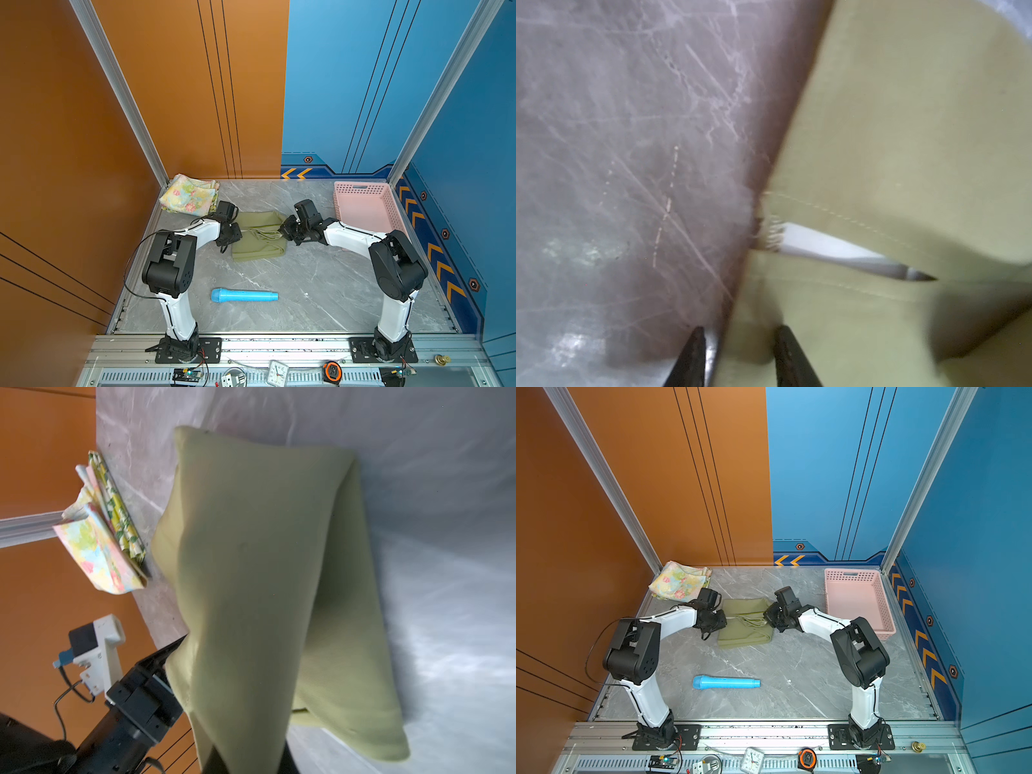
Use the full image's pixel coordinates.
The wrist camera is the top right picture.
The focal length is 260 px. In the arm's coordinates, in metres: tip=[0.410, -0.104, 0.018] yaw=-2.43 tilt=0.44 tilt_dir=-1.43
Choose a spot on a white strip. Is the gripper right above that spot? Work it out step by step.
White strip: at (841, 254)
Where the gripper would land: (737, 334)
Error right in the picture ≈ 0.043 m
Error up in the picture ≈ 0.028 m
Picture right, in the arm's axes = (cos(yaw), sin(yaw)) = (cos(-2.43), sin(-2.43)) = (-0.757, -0.653)
Picture up, in the arm's axes = (-sin(yaw), cos(yaw)) = (0.653, -0.757)
Move = error right × picture right + error up × picture up = 0.043 × (-0.757, -0.653) + 0.028 × (0.653, -0.757) = (-0.014, -0.049) m
New position = tip + move = (0.410, -0.104) + (-0.014, -0.049) = (0.396, -0.153) m
Distance to move = √((-0.014)² + (-0.049)²) = 0.051 m
Lined up (within 0.02 m)? 0.051 ≥ 0.02, so no
